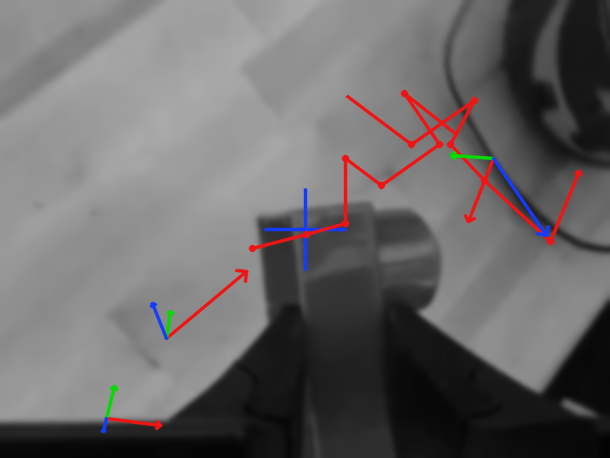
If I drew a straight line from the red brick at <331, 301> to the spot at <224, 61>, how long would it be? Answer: approximately 6.6 inches
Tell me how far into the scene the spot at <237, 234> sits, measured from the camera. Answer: approximately 9.0 inches
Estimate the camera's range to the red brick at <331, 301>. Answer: approximately 3.7 inches
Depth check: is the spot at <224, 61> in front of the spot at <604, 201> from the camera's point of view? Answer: yes
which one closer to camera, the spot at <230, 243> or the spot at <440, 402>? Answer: the spot at <440, 402>
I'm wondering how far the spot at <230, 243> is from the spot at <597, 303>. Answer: approximately 10.5 inches
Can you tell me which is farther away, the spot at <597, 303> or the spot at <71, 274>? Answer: the spot at <597, 303>
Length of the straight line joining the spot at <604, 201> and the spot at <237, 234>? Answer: approximately 10.4 inches
